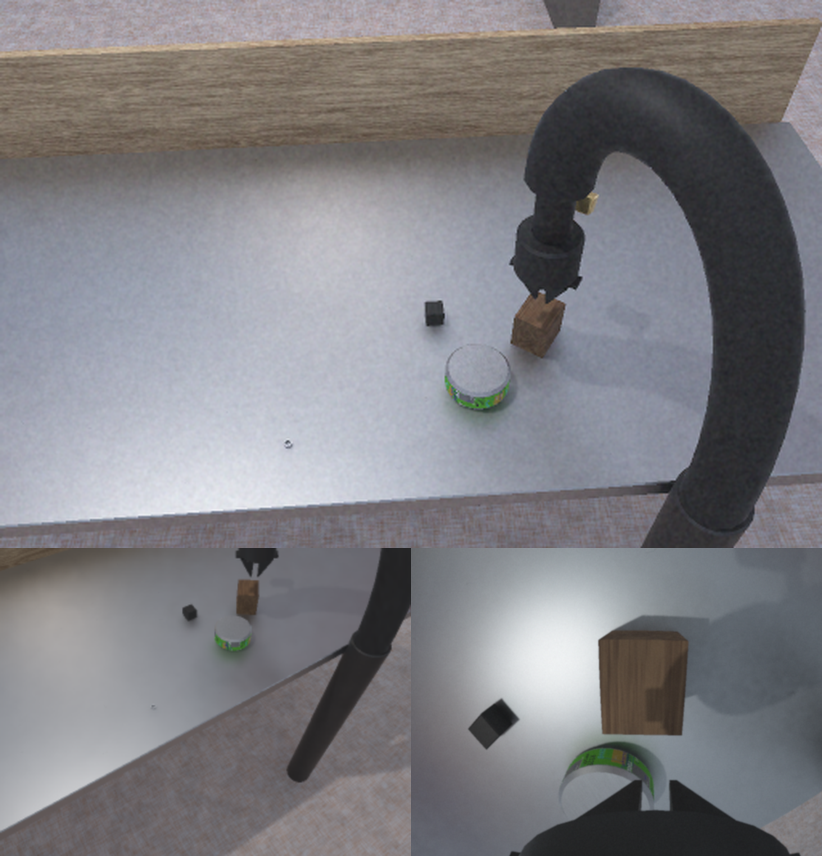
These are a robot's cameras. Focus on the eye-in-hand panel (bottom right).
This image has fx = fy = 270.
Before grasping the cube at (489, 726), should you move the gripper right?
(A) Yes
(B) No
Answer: B
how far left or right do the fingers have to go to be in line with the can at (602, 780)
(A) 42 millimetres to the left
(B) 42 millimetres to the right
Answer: A
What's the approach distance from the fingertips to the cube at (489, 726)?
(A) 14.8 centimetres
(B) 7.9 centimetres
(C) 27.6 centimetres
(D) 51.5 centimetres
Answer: B
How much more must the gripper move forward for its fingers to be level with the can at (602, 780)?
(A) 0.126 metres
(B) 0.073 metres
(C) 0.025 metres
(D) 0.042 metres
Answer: B
